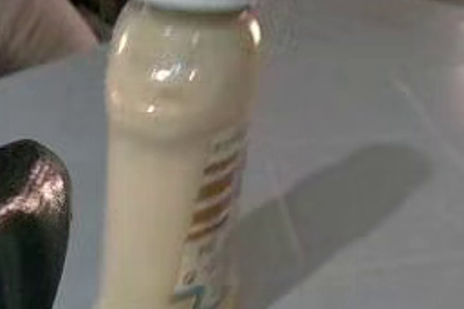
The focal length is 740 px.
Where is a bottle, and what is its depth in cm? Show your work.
Location: (181, 64)
Edges: (109, 129), (245, 143)
Size in pixels = √((245 − 109)² + (143 − 129)²) = 137 px
Real size ≈ 3.9 cm
Distance = focal length × real size ÷ size in pixels = 740 × 3.9 ÷ 137 = 21.1 cm
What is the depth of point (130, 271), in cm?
23.0
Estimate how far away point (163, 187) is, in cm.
21.2
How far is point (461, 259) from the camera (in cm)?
31.6
